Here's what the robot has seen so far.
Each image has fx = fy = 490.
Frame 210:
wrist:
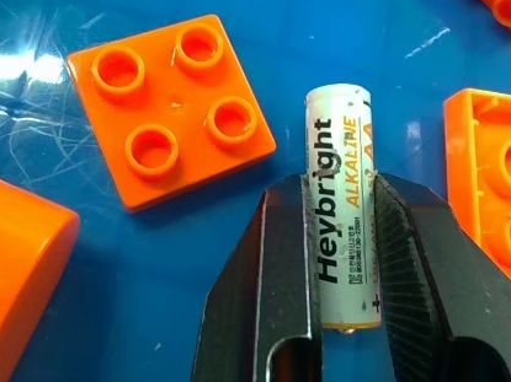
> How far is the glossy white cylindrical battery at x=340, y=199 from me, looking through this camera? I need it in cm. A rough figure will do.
10 centimetres or so.
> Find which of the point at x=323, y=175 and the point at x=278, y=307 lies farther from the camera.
The point at x=323, y=175 is the farther one.
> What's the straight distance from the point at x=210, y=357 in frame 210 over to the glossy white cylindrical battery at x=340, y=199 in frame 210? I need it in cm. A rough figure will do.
They're about 5 centimetres apart.
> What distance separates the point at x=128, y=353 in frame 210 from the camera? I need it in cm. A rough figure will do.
Estimated at 10 centimetres.
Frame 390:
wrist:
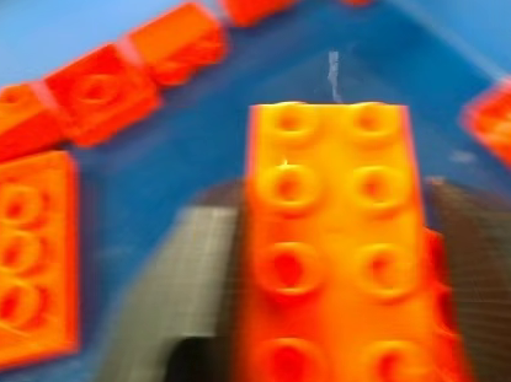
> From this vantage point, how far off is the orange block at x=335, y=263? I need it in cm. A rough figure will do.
It's 9 centimetres away.
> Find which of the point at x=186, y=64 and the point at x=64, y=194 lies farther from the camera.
My answer is the point at x=186, y=64.
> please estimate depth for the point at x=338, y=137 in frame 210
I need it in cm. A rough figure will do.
Roughly 10 centimetres from the viewpoint.
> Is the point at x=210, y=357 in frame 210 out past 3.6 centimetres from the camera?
yes
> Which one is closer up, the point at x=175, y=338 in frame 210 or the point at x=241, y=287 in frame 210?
The nearer one is the point at x=241, y=287 in frame 210.
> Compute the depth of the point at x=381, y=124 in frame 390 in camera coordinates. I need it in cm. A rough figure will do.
The camera is 11 centimetres from the point at x=381, y=124 in frame 390.
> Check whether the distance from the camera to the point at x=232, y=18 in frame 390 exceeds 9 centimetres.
yes
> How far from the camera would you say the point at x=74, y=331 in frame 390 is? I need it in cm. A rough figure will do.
14 centimetres, roughly.
